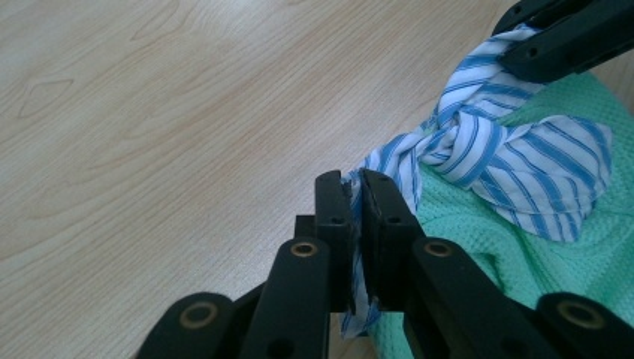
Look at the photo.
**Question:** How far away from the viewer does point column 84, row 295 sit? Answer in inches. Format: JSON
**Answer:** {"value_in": 5.2}

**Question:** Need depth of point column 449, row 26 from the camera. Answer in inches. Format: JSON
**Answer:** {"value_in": 7.2}

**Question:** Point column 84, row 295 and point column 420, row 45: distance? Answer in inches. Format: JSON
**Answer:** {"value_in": 7.9}

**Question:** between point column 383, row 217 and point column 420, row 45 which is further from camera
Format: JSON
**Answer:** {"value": "point column 420, row 45"}

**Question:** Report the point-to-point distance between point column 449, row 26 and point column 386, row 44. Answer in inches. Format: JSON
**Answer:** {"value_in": 1.6}

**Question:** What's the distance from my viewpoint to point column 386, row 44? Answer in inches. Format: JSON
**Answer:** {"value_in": 7.0}

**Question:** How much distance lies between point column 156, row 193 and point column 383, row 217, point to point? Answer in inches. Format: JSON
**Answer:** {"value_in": 4.5}

